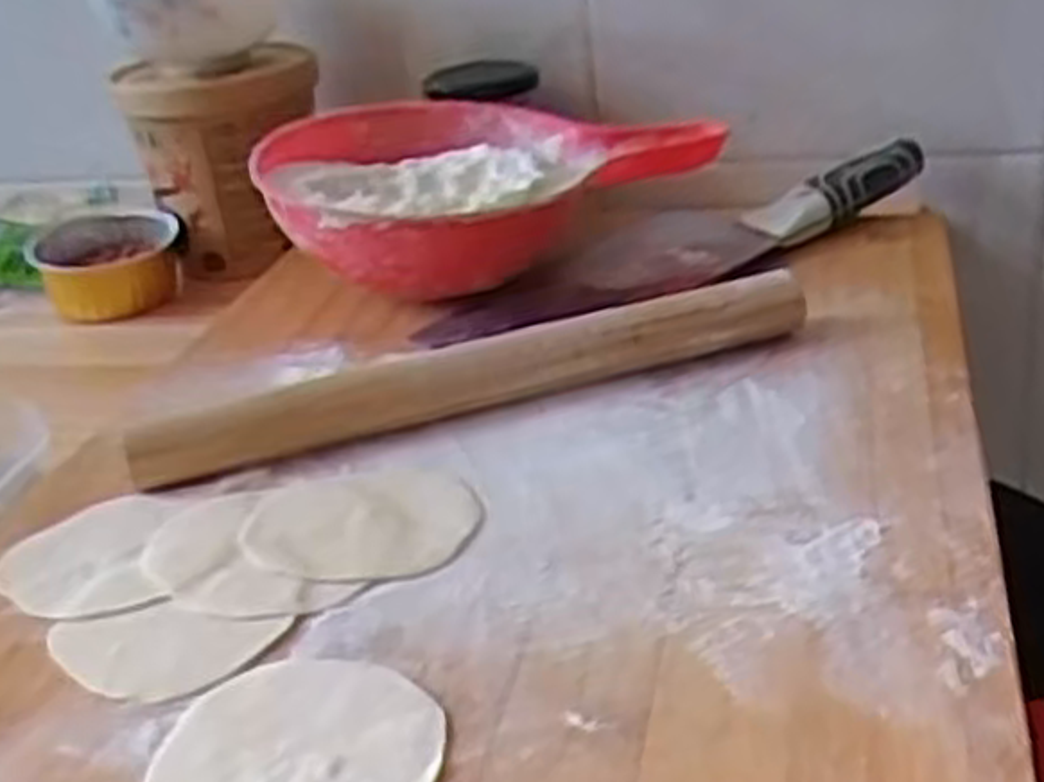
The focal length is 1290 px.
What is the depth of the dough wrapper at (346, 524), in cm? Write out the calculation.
Edge pixels: (238, 540), (482, 513)
True size ≈ 8.7 cm
Apparent size = sqrt((482 - 238)^2 + (540 - 513)^2) = 245 px
Distance = focal length * true size / apparent size = 1290 * 8.7 / 245 = 45.8 cm
